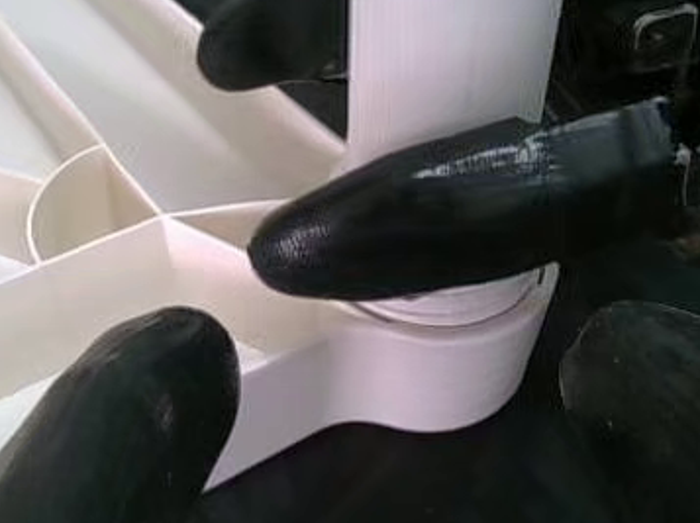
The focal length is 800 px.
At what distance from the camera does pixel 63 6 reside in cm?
19.5

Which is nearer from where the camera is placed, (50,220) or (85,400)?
(85,400)

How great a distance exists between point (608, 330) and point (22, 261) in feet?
0.307

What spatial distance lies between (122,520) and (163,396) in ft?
0.050

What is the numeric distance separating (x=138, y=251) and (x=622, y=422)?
68mm

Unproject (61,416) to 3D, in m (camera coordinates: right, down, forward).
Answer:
(-0.025, 0.013, 0.067)

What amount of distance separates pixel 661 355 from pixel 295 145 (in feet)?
0.255

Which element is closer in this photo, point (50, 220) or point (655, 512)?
point (655, 512)

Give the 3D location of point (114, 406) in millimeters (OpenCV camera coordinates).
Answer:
(-21, 13, 68)

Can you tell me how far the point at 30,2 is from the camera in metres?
0.198

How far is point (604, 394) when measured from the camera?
8.8 centimetres

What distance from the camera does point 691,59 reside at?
0.119 m

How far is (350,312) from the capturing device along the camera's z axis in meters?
0.103

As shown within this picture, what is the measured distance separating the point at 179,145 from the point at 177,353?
8.0 cm

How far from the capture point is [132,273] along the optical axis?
4.43 inches

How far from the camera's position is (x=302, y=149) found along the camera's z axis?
13.7cm

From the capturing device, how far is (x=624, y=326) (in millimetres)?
89

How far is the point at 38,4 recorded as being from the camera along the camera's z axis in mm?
196

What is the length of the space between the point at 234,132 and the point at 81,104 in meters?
0.037

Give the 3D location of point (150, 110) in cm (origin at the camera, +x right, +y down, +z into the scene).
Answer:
(-4.2, -3.1, 16.3)
